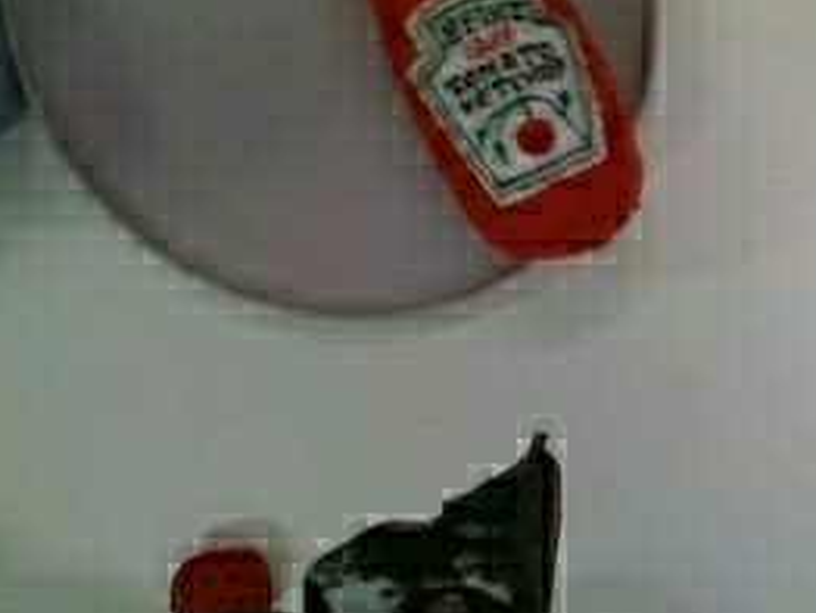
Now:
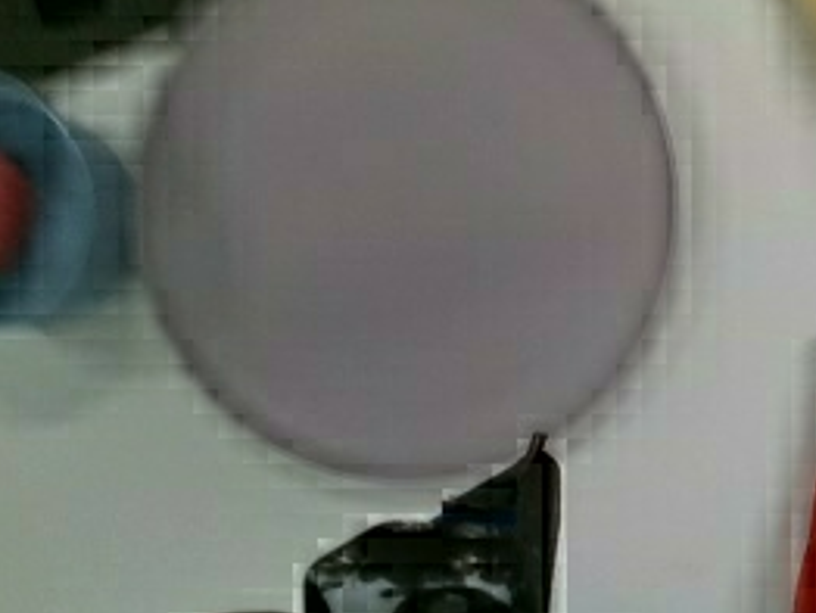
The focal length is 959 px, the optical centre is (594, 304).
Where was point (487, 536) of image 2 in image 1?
on the gripper
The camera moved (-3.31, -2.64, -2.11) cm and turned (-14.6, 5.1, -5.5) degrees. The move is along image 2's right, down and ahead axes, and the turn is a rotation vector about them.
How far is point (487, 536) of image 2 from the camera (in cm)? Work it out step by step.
Same point in image 1: it moves with the camera, so can't triangulate
Depth by eye: about 12.1 cm
